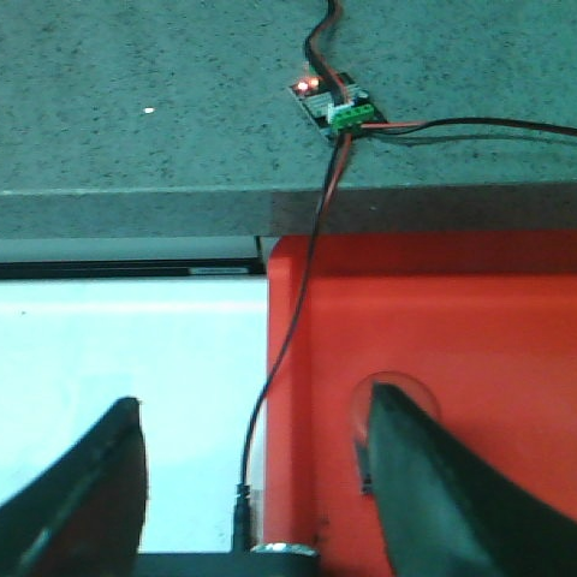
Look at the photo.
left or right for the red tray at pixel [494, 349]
right
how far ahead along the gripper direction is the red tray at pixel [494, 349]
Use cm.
20.4
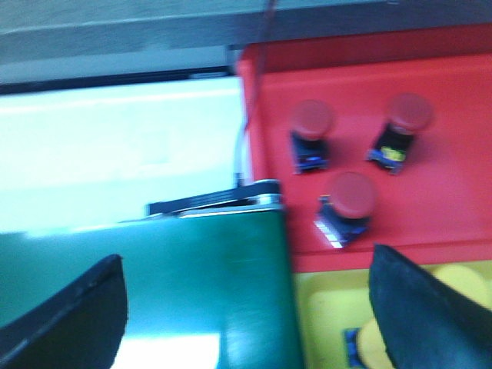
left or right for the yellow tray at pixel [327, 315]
right
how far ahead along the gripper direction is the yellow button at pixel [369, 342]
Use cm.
9.1
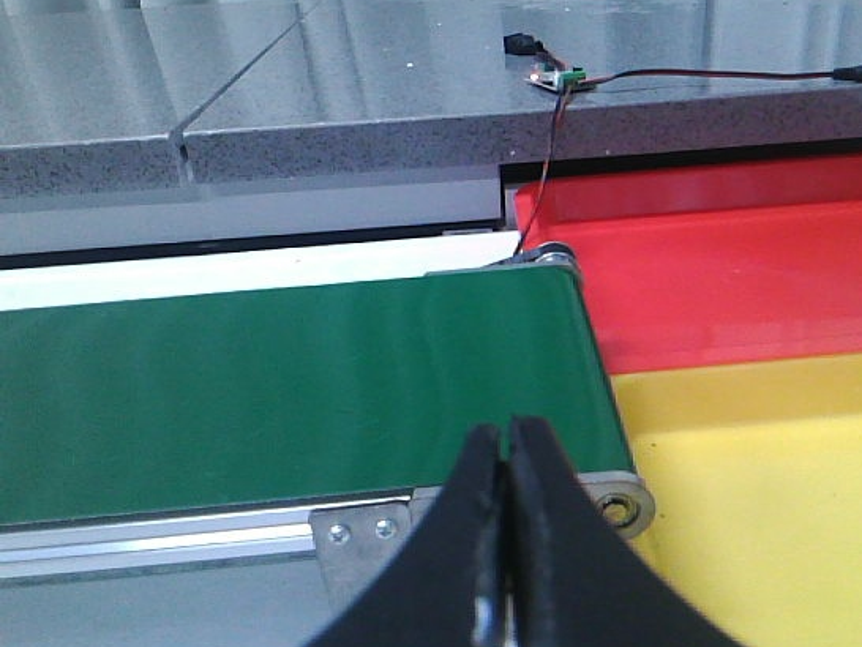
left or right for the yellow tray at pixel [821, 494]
right
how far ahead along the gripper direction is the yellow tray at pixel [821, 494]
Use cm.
18.5
